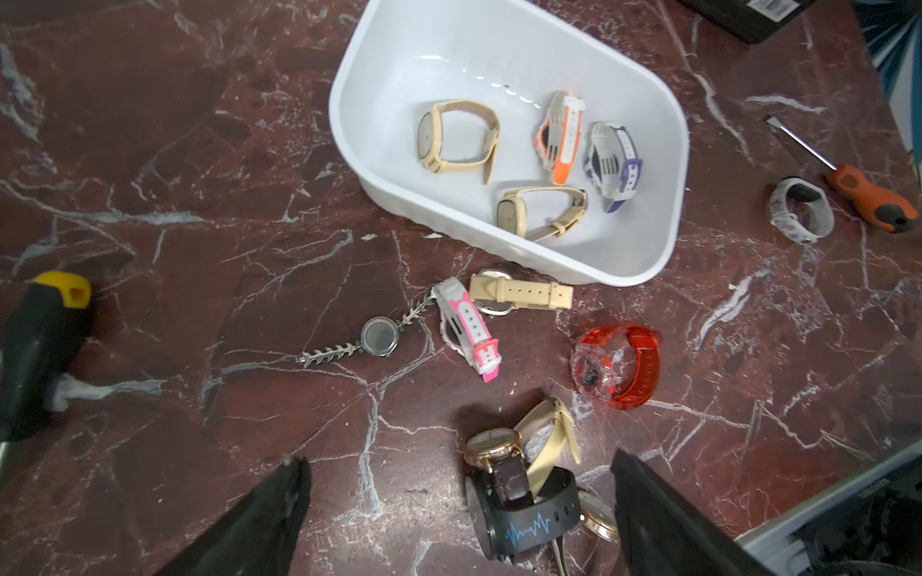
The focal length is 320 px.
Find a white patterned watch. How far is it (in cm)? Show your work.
Pixel: (802, 209)
Opposite edges: (772, 192), (832, 231)
Size in the image = √((832 - 772)² + (231 - 192)²) = 72 px
Real size ≈ 7.4 cm
Depth = focal length × real size / size in the image = 320 × 7.4 / 72 = 32.9 cm
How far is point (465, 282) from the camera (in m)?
0.259
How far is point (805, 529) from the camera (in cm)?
29.5
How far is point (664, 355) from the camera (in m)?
0.291
